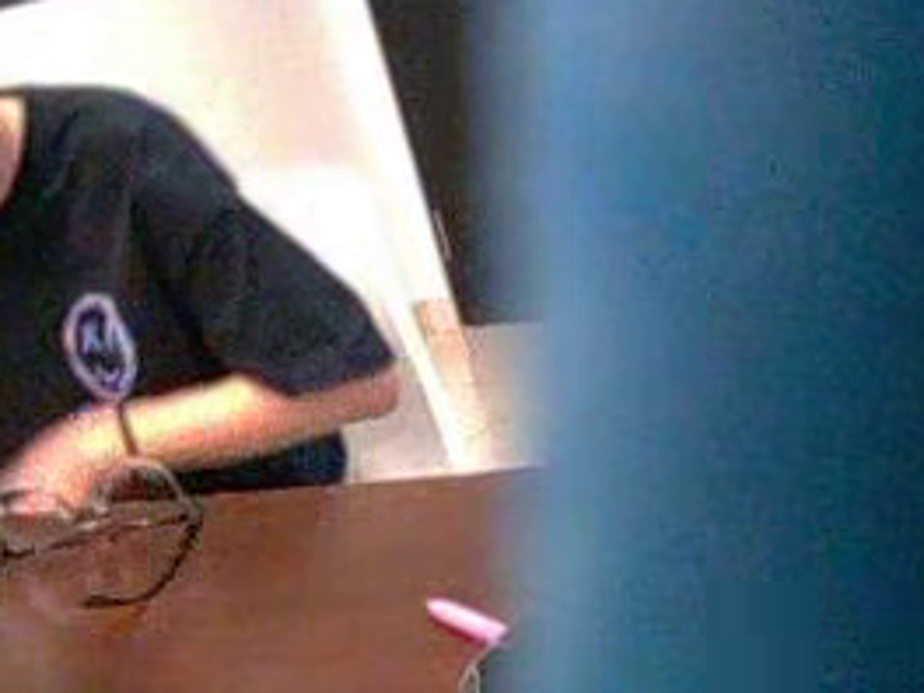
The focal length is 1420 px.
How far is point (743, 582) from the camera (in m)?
0.066
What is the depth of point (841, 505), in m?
0.065
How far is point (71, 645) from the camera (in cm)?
75.1
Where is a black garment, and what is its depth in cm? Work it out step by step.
Location: (120, 278)
Edges: (29, 88), (127, 398)
Size in pixels = sqrt((127 - 29)^2 + (398 - 88)^2) = 325 px
Real size ≈ 23.9 cm
Distance from the camera = focal length * real size / size in pixels = 1420 * 23.9 / 325 = 104.4 cm
